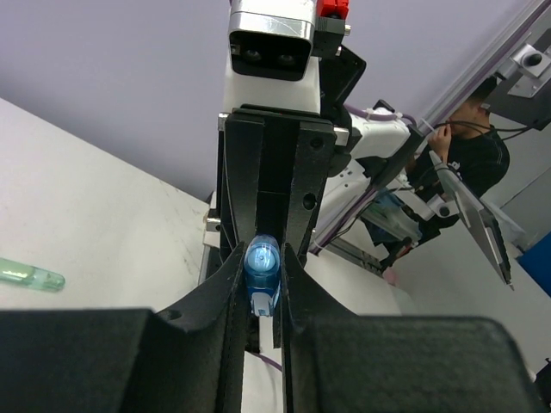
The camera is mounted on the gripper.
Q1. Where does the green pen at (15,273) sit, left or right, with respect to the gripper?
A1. left

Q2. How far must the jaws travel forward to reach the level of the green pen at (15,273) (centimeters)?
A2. 13.0

